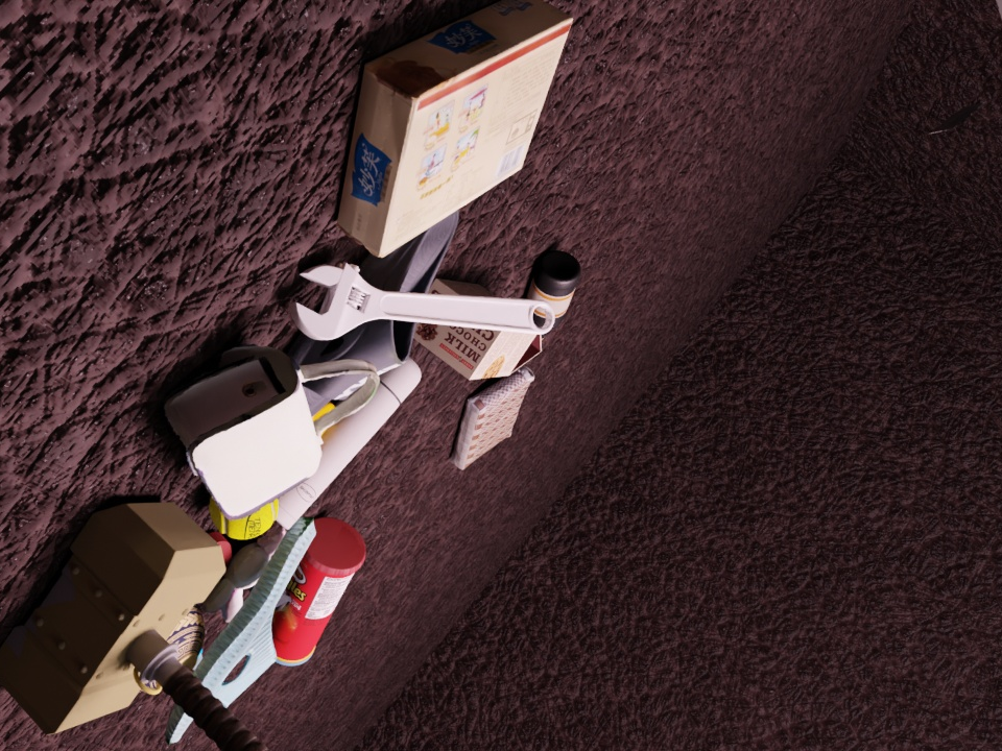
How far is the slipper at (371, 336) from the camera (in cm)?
89.7
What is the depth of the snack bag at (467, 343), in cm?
112.7
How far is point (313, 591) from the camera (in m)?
1.216
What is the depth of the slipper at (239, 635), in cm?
101.7
